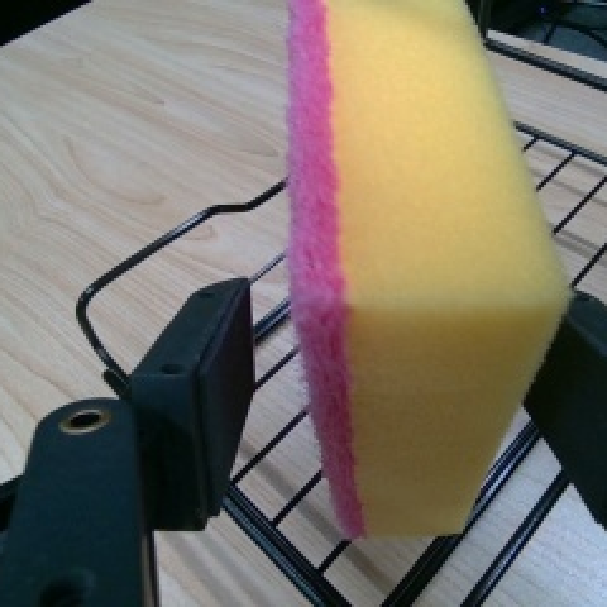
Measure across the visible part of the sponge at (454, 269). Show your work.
Actual span ≈ 2.7 cm
Edges: (289, 269), (560, 269)
Span in the image = 560 - 289 = 271 px
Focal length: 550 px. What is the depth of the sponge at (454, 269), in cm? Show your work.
Distance = focal length · actual span / span in the image = 550 · 2.7 / 271 = 5.5 cm
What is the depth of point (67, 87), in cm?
37.1
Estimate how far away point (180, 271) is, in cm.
25.7
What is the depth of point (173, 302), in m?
0.246
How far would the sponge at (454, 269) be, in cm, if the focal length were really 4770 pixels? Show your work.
Distance = focal length · actual span / span in the image = 4770 · 2.7 / 271 = 47.5 cm
